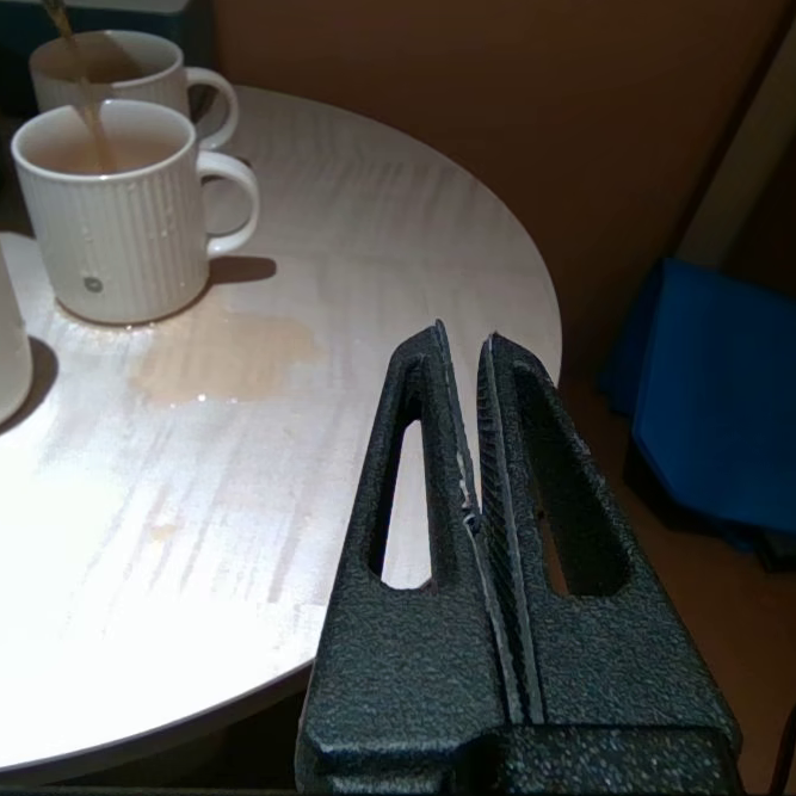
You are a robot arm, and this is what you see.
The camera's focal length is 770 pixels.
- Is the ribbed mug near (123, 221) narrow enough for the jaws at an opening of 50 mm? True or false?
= False
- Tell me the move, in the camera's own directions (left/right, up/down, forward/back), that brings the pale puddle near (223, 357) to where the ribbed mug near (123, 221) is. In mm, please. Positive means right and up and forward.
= [-44, +68, -30]
